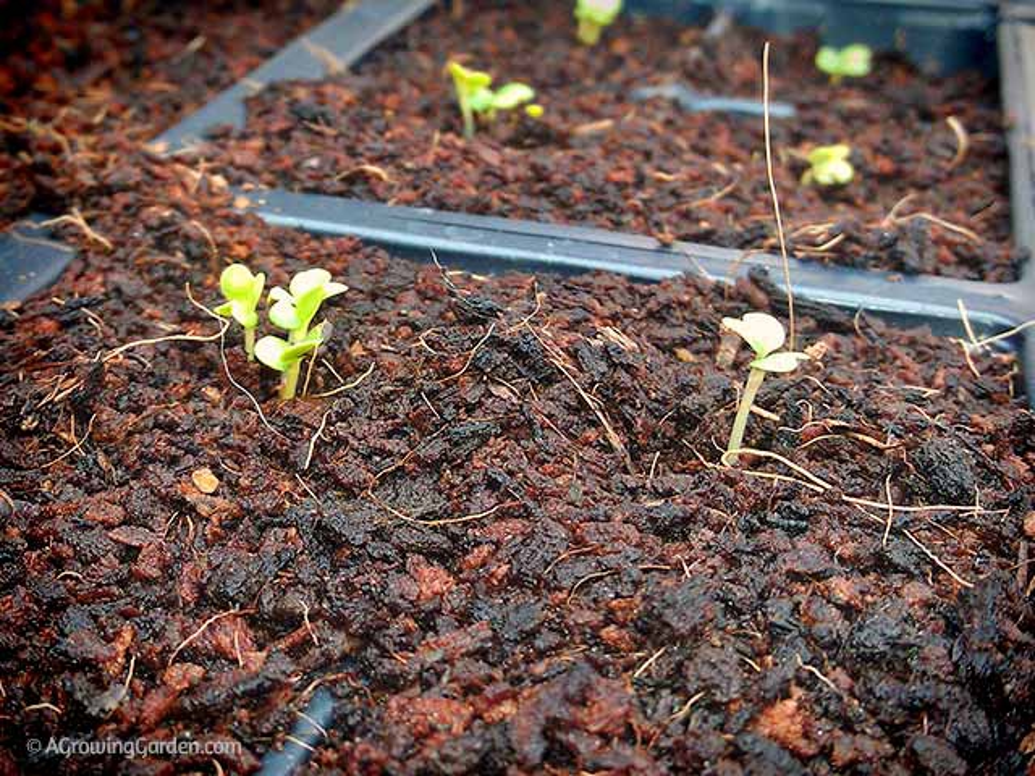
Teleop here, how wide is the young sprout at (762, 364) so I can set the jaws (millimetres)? 10 mm.
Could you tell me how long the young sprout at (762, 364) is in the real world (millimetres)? 18 mm.
